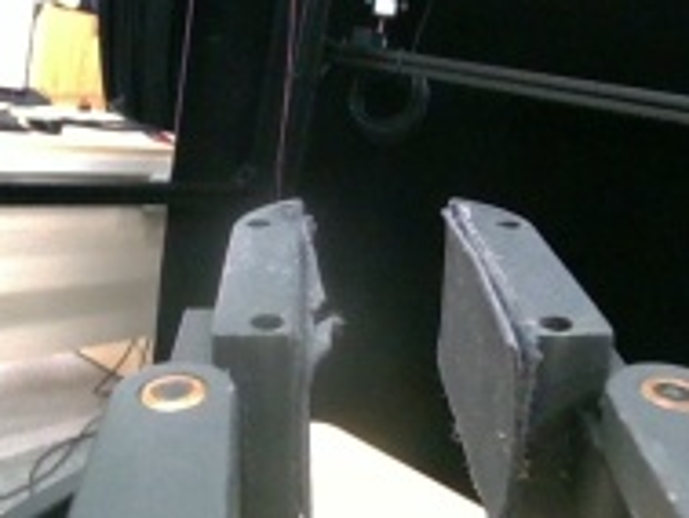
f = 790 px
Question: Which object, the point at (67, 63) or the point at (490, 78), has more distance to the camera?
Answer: point at (67, 63)

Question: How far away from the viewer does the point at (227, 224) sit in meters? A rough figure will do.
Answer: 1.5

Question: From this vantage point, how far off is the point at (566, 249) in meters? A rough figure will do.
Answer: 1.3

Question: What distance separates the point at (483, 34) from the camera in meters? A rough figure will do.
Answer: 1.4

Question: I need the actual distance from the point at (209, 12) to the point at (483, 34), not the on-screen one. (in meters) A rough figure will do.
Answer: 0.5

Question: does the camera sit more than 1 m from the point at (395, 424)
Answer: yes

